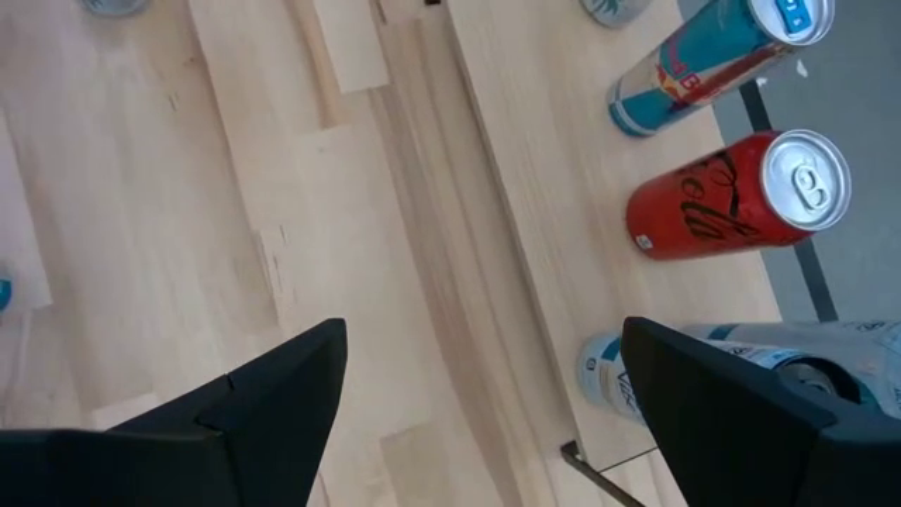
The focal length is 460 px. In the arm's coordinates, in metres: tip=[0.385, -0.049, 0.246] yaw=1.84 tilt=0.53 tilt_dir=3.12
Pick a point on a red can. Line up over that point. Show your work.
Red can: at (758, 195)
Spot straight below the gripper: (405, 327)
Gap right in the picture ≈ 0.169 m
Gap up in the picture ≈ 0.070 m
Picture right, in the arm's axes = (cos(yaw), sin(yaw)) = (cos(1.84), sin(1.84)) = (-0.266, 0.964)
Picture up, in the arm's axes = (-sin(yaw), cos(yaw)) = (-0.964, -0.266)
Move = gap right * picture right + gap up * picture up = 0.169 * (-0.266, 0.964) + 0.070 * (-0.964, -0.266) = (-0.112, 0.144) m
Goal = tip + move = (0.385, -0.049) + (-0.112, 0.144) = (0.273, 0.095) m
Distance to move = sqrt((-0.112)^2 + 0.144^2) = 0.182 m
Lined up already (within 0.02 m)? 0.182 >= 0.02, so no
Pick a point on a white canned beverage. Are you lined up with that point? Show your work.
White canned beverage: at (606, 382)
Spot straight below the gripper: (405, 327)
Gap right in the picture ≈ 0.123 m
Gap up in the picture ≈ -0.034 m
Picture right, in the arm's axes = (cos(yaw), sin(yaw)) = (cos(1.84), sin(1.84)) = (-0.266, 0.964)
Picture up, in the arm's axes = (-sin(yaw), cos(yaw)) = (-0.964, -0.266)
Move = gap right * picture right + gap up * picture up = 0.123 * (-0.266, 0.964) + (-0.034) * (-0.964, -0.266) = (0.000, 0.128) m
Goal = tip + move = (0.385, -0.049) + (0.000, 0.128) = (0.385, 0.079) m
Distance to move = sqrt(0.000^2 + 0.128^2) = 0.128 m
Lined up (within 0.02 m)? 0.128 >= 0.02, so no
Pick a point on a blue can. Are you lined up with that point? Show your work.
Blue can: at (736, 37)
Spot straight below the gripper: (405, 327)
Gap right in the picture ≈ 0.160 m
Gap up in the picture ≈ 0.155 m
Picture right, in the arm's axes = (cos(yaw), sin(yaw)) = (cos(1.84), sin(1.84)) = (-0.266, 0.964)
Picture up, in the arm's axes = (-sin(yaw), cos(yaw)) = (-0.964, -0.266)
Move = gap right * picture right + gap up * picture up = 0.160 * (-0.266, 0.964) + 0.155 * (-0.964, -0.266) = (-0.192, 0.113) m
Goal = tip + move = (0.385, -0.049) + (-0.192, 0.113) = (0.193, 0.064) m
Distance to move = sqrt((-0.192)^2 + 0.113^2) = 0.223 m
Lined up (within 0.02 m)? 0.223 >= 0.02, so no
